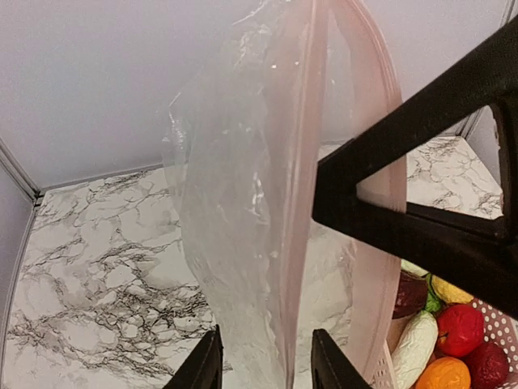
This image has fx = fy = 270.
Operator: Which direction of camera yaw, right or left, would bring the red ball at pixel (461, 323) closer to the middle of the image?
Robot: right
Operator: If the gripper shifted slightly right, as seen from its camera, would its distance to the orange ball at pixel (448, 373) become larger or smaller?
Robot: smaller
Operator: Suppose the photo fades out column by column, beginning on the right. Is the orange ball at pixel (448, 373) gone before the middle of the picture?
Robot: yes
